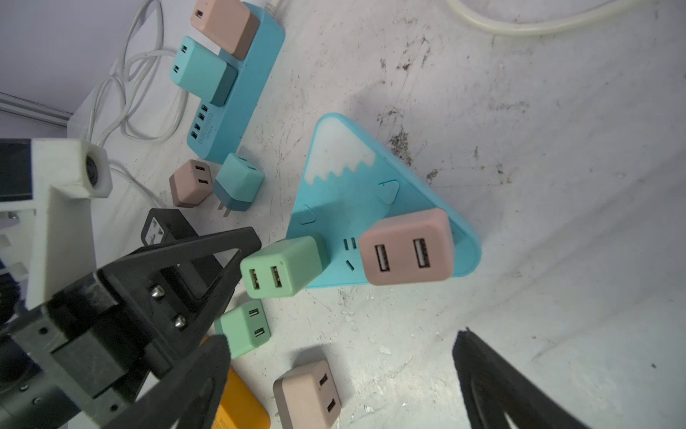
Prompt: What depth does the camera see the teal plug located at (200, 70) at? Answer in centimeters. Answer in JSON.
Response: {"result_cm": 22.4}

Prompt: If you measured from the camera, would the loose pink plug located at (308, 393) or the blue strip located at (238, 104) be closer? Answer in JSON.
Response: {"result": "loose pink plug"}

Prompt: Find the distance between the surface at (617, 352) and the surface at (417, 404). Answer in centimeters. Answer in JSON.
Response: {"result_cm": 12.0}

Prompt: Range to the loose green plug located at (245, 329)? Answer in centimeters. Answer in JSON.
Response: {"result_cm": 22.7}

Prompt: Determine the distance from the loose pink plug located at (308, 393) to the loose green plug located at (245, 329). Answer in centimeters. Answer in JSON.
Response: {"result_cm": 8.0}

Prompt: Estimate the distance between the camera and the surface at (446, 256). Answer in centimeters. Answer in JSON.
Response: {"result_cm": 10.3}

